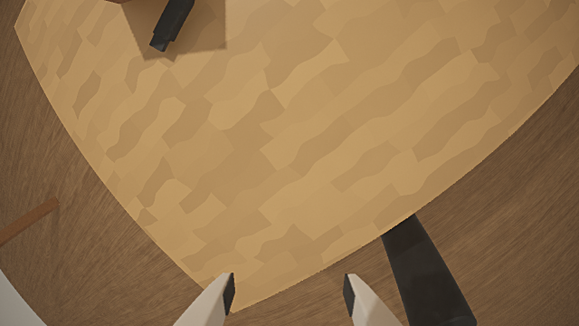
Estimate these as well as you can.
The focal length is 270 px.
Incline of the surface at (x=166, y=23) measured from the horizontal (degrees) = 1
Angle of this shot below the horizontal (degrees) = 71
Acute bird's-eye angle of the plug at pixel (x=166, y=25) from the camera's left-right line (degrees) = 58
